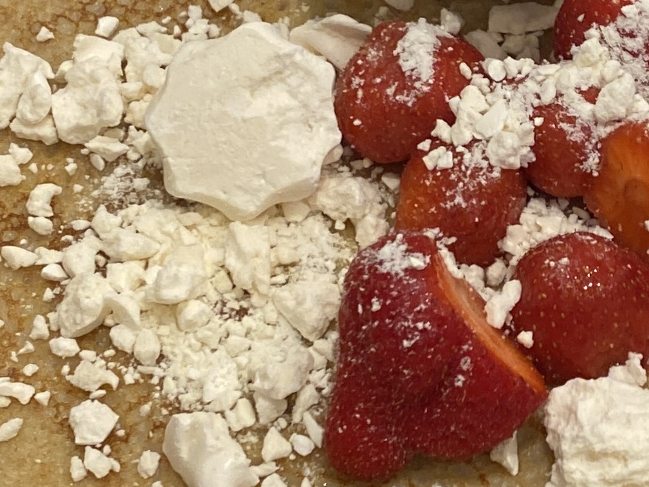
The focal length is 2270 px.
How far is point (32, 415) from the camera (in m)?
0.465
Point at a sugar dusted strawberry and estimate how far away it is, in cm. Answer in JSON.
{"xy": [419, 365], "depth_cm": 44.8}
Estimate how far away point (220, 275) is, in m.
0.476
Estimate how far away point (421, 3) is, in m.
0.514
